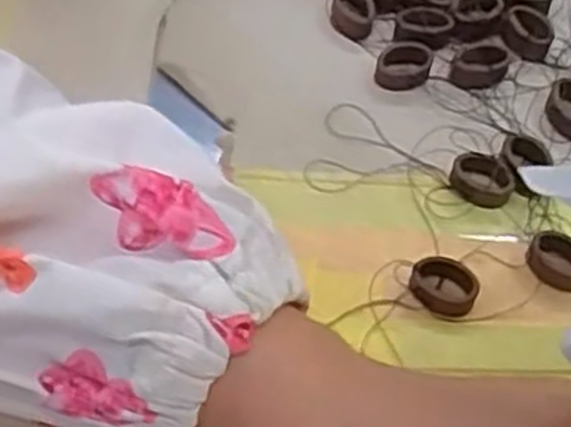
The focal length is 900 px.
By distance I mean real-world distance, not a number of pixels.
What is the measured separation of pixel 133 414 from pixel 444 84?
173 millimetres

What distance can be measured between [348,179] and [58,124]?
0.11 m

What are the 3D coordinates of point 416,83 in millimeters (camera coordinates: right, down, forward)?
(47, -46, 322)

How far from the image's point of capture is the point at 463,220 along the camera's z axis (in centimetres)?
29.5

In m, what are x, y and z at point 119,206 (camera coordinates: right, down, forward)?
(-0.039, -0.002, 0.214)

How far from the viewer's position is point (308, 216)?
0.975 ft

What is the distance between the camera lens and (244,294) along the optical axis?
0.21m

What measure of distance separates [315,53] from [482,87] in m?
0.06

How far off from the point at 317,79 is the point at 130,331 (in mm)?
152

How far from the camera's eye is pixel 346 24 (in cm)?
33.8

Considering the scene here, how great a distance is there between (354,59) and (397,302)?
102 mm

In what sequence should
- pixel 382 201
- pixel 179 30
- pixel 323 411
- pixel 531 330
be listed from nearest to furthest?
pixel 323 411, pixel 531 330, pixel 382 201, pixel 179 30

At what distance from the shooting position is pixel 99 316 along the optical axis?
201 mm

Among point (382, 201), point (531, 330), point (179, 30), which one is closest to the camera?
point (531, 330)

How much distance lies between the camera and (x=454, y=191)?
30.1 cm

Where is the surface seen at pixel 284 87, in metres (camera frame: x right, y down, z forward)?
(0.000, -0.045, 0.323)

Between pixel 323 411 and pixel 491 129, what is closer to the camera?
pixel 323 411

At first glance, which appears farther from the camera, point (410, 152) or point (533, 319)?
point (410, 152)

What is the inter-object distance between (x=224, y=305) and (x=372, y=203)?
106 millimetres

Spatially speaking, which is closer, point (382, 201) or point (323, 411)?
point (323, 411)

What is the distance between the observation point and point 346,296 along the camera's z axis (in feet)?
0.91

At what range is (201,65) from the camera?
0.33 metres

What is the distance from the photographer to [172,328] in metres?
0.20
